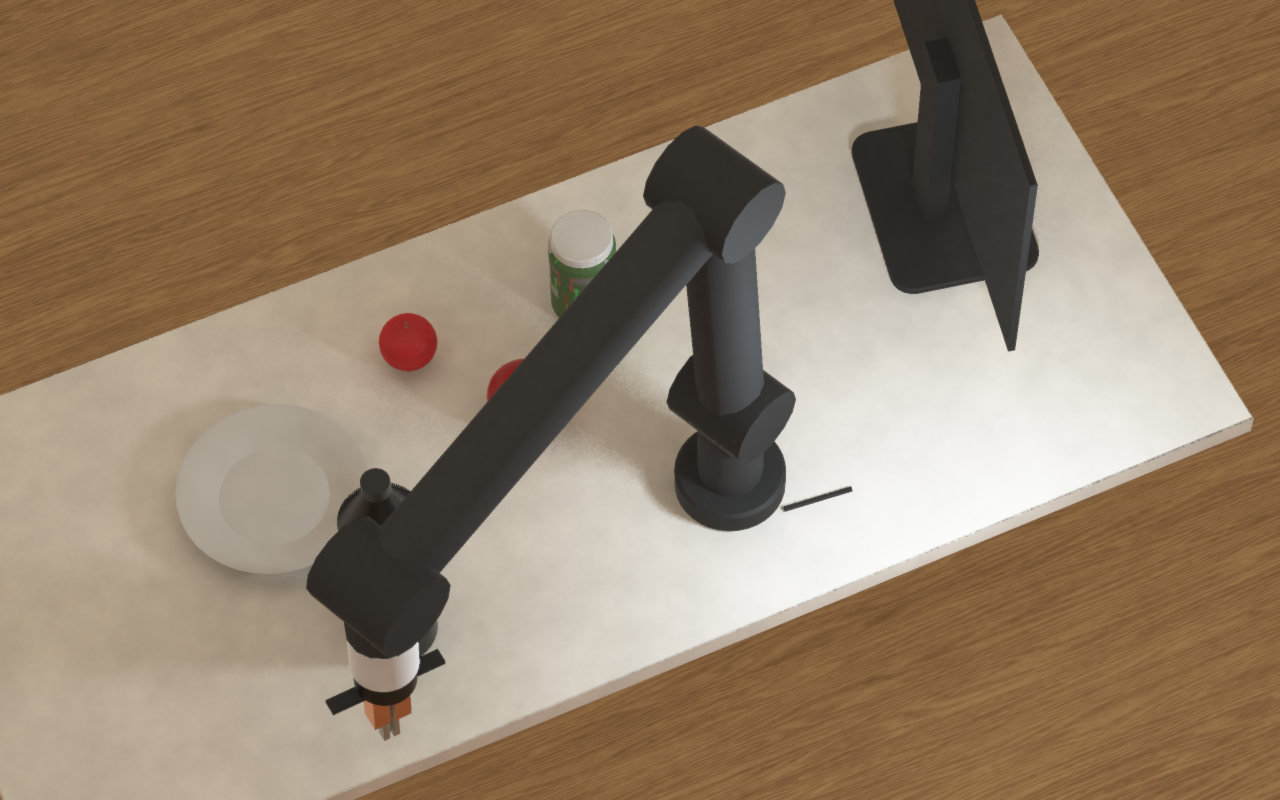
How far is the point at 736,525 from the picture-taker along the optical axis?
4.066m

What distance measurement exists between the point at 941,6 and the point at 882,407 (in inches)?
17.33

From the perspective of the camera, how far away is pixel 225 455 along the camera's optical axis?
412.6 centimetres

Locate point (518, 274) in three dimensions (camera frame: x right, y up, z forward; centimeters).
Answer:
(-13.5, 14.0, 425.1)

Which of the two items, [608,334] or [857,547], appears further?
[857,547]

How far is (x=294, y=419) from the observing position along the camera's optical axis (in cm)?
413.9

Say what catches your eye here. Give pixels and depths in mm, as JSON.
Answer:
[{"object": "plate", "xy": [267, 487], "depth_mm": 4111}]

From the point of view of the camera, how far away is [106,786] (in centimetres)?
393.6

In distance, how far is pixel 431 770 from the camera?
498.4 cm

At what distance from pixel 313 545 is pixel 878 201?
75.4 cm

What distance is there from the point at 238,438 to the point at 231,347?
0.409 feet

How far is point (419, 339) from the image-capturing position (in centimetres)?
414.5

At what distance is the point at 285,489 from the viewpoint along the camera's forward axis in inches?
161.78

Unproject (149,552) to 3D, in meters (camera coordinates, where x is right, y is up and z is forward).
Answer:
(-0.523, -0.163, 4.076)

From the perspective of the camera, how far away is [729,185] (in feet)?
11.622

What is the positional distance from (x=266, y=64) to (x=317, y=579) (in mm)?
2155

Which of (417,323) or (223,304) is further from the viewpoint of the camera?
(223,304)

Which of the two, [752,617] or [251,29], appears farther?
[251,29]
